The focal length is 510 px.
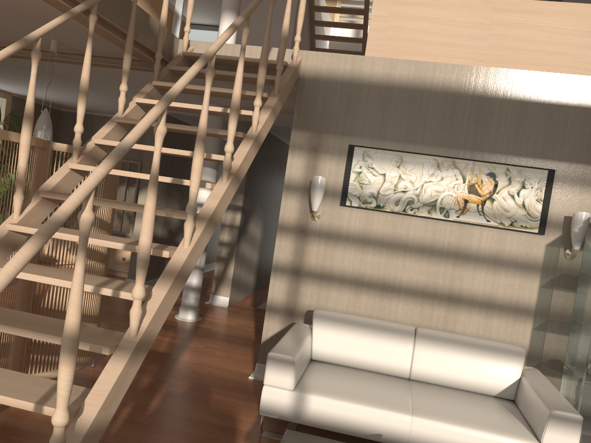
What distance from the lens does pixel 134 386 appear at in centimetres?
370

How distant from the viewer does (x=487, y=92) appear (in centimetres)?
386

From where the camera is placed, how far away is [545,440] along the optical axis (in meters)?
2.78

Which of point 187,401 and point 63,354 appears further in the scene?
point 187,401

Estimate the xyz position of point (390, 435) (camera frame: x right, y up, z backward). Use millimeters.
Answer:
(546, -1228, -2937)

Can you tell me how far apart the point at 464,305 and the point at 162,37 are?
3031 mm

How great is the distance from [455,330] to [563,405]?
112cm

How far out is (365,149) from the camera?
13.2ft

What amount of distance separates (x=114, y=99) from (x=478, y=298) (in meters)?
4.83

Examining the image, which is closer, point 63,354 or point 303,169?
point 63,354

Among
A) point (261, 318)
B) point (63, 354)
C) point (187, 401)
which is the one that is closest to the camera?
point (63, 354)

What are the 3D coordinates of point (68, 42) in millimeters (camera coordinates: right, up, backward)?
(-1802, 1422, -4065)

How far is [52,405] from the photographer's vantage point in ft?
5.84

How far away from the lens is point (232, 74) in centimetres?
380

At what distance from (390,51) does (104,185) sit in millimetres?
2478

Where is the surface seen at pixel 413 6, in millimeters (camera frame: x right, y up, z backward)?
(958, 1744, -4145)

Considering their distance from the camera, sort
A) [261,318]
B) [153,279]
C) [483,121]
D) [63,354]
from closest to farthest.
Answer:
1. [63,354]
2. [483,121]
3. [261,318]
4. [153,279]

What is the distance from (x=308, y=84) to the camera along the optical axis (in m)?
4.12

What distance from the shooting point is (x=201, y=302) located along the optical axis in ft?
21.9

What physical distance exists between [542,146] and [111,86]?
4204mm

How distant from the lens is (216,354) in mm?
4682

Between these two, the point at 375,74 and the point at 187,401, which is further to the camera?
the point at 375,74

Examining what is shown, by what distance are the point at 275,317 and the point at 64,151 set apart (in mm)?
2030
